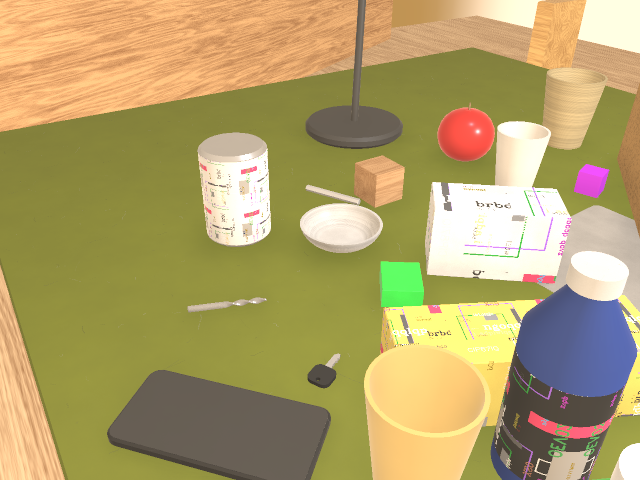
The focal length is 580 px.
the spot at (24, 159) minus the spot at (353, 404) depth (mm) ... 395
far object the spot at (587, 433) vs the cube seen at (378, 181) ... cube seen at (378, 181)
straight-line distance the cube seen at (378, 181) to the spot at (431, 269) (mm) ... 158
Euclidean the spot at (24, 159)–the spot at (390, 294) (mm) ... 609
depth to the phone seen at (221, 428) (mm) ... 426
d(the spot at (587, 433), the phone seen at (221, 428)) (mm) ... 247
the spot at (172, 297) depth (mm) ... 572
